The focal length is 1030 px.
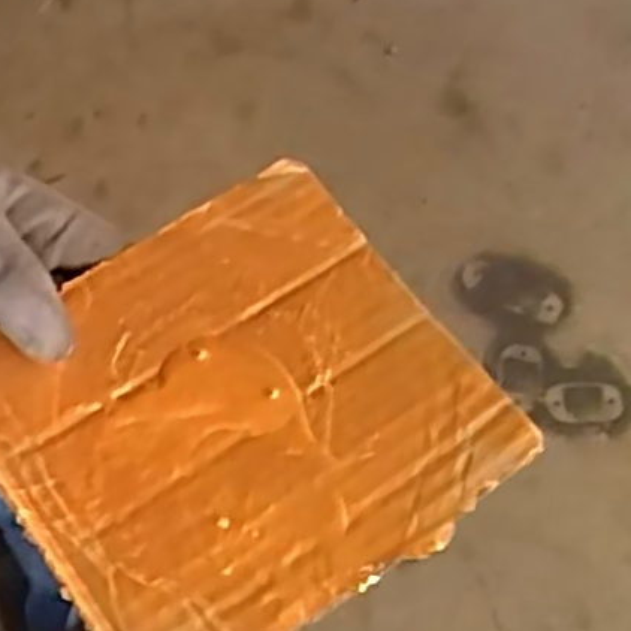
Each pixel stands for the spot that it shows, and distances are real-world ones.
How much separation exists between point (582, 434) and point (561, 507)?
0.392ft

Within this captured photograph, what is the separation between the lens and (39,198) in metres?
0.388

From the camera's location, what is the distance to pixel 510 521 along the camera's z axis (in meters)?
1.393

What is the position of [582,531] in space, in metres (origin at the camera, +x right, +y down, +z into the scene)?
(0.363, 0.294, 1.402)

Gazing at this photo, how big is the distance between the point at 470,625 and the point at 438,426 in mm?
1039

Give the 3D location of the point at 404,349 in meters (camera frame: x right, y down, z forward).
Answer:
(0.033, 0.012, 0.379)

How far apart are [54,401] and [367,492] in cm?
11.3

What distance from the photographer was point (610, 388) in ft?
4.946

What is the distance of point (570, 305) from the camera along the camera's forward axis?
5.112 ft

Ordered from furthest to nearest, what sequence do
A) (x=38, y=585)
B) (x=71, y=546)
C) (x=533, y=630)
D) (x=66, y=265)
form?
(x=533, y=630)
(x=38, y=585)
(x=66, y=265)
(x=71, y=546)

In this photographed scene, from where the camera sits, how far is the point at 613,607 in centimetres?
136.4

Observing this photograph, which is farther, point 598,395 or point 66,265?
point 598,395

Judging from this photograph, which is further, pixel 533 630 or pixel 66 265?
pixel 533 630

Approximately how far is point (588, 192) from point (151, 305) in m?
1.392

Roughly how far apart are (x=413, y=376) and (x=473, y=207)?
56.06 inches

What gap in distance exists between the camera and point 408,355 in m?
0.378

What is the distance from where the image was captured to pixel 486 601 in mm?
1344

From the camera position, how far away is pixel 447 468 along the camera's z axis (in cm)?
35.8

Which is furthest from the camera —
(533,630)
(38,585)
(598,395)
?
(598,395)

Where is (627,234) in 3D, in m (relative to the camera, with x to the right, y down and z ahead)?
(0.496, -0.129, 1.654)

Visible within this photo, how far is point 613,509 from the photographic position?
55.97 inches

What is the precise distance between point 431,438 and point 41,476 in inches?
5.28
